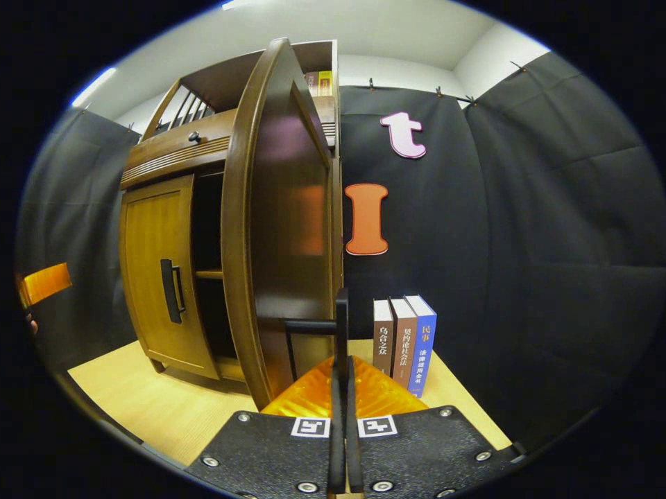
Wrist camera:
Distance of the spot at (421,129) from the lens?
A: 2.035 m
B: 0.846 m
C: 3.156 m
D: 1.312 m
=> B
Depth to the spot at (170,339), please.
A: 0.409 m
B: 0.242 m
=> A
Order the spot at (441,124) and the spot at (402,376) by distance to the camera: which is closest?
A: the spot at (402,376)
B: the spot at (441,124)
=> A
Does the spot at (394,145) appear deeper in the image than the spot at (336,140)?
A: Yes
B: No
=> A
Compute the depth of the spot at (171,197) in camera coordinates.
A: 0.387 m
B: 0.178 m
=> A
